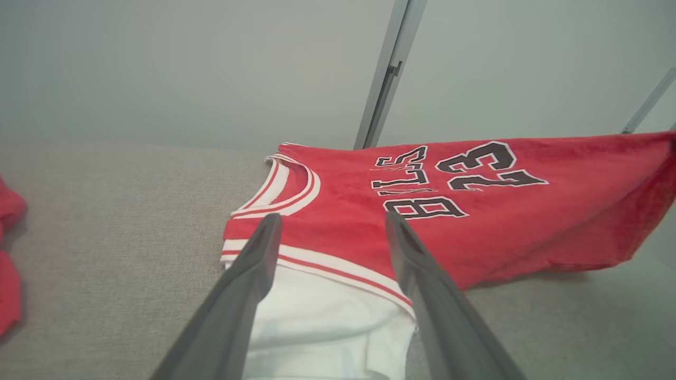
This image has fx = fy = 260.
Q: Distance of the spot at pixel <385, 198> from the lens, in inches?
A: That's 10.6 inches.
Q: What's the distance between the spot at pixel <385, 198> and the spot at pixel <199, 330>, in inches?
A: They're about 8.9 inches apart.
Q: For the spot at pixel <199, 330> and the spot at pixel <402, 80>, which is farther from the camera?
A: Farther: the spot at pixel <402, 80>
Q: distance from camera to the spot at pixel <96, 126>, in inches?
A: The camera is 20.4 inches from the spot at pixel <96, 126>.
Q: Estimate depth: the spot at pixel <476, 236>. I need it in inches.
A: It's about 8.6 inches away.
